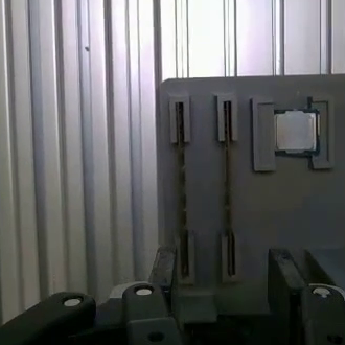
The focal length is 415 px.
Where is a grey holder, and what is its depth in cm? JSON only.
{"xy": [278, 211], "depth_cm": 33.6}
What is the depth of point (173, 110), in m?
0.309
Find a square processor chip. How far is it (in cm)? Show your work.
Position in the image: (295, 131)
Endpoints: (296, 110), (296, 154)
Span in pixels = 154 - 110 = 44 px
True span ≈ 3.5 cm
Distance from the camera = focal length × true span / span in pixels = 415 × 3.5 / 44 = 33.0 cm
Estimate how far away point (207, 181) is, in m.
0.332
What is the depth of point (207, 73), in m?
0.336
